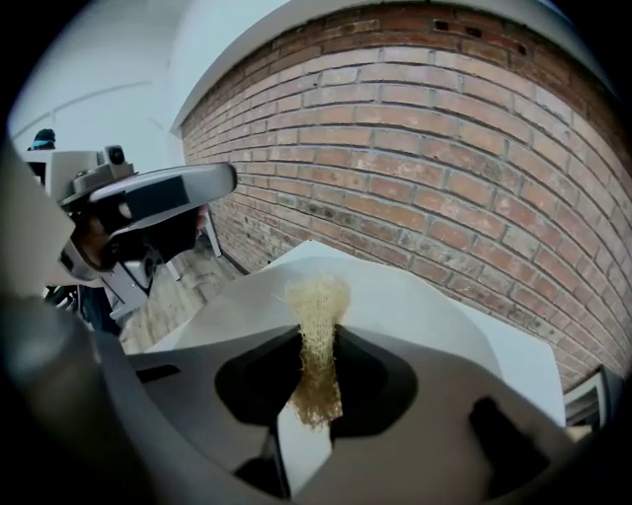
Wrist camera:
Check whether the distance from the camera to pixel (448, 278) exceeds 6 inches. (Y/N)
Y
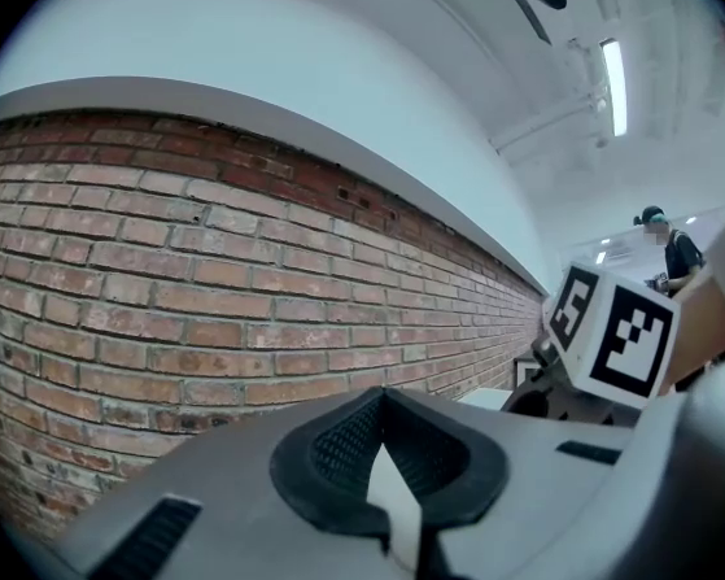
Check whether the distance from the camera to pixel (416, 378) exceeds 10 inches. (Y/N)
Y
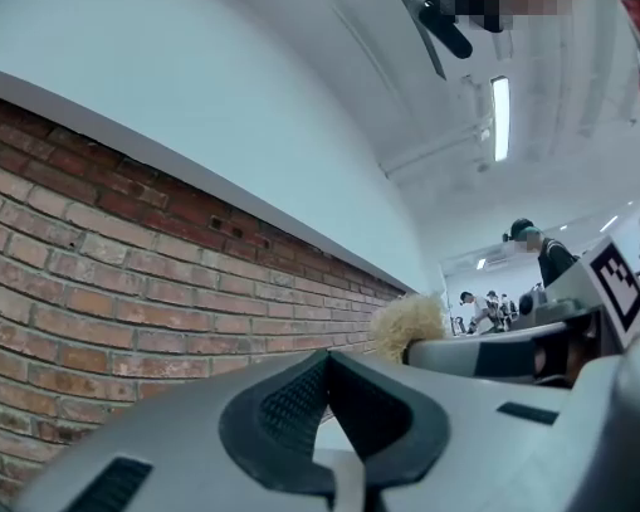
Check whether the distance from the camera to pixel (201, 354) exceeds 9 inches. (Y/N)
Y
